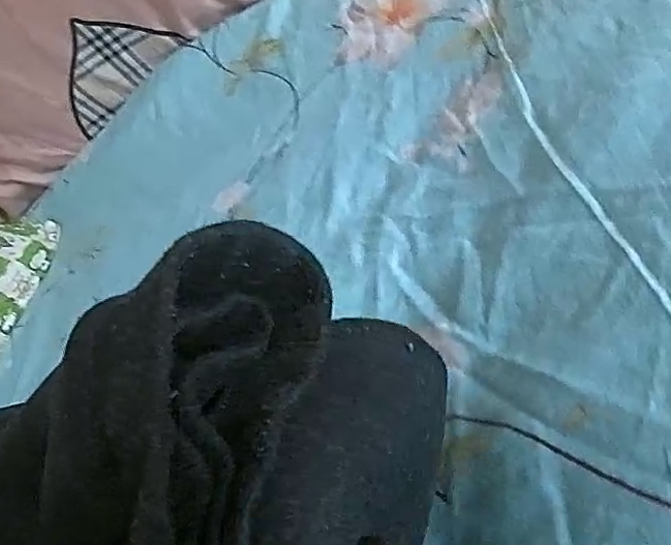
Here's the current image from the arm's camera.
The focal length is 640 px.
Operator: How far away from the viewer does the surface at 365,117 sit? Report lengths in cm. Leave out the unit.
Robot: 36.7
Operator: What's the z-distance of the surface at 123,228 from the camera? Report lengths in cm. Leave out the unit.
Robot: 52.3
Operator: Please tell me the depth of the surface at 496,142 as seen from the camera. Report lengths in cm. Leave out the unit.
Robot: 26.4
Operator: Let me know the depth of the surface at 115,397. Report lengths in cm. Leave out the unit.
Robot: 10.9
Operator: Not the pixel distance, the real one: how far is the surface at 352,386 from the surface at 75,530? Report lengths in cm. Leave out the unit.
Robot: 6.3
Operator: How far is the surface at 424,237 from me, looking through this camera? Report lengths in cm. Leave out the unit.
Robot: 26.3
